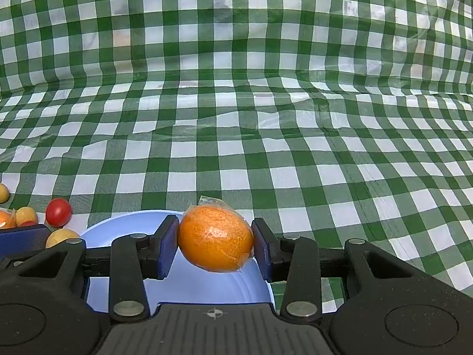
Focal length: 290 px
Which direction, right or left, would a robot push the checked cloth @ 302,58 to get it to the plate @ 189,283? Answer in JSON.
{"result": "left"}
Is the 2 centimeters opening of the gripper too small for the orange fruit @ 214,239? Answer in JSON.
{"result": true}
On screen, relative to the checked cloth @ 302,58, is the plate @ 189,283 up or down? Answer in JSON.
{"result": "down"}
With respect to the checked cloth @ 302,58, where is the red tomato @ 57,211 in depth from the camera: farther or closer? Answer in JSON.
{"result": "closer"}
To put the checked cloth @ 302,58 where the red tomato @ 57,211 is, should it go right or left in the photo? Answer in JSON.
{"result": "left"}
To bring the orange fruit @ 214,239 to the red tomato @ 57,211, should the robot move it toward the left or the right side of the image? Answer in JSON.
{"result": "left"}
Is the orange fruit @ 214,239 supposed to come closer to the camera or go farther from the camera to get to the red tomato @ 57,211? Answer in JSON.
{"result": "farther"}
